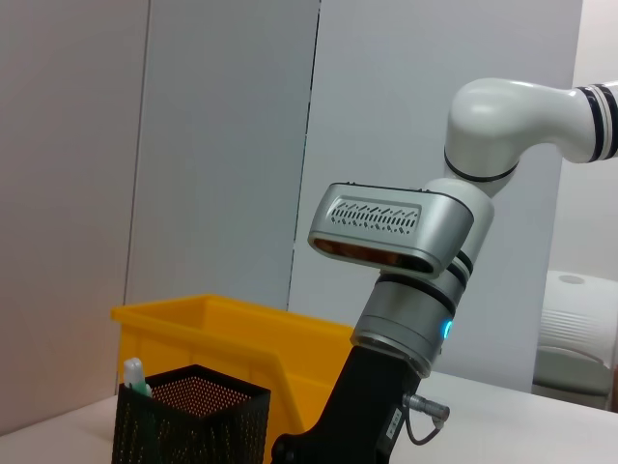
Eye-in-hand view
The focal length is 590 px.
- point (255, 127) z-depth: 847 millimeters
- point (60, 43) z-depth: 536 millimeters
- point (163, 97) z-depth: 667 millimeters
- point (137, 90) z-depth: 629 millimeters
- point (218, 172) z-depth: 779 millimeters
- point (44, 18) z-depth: 519 millimeters
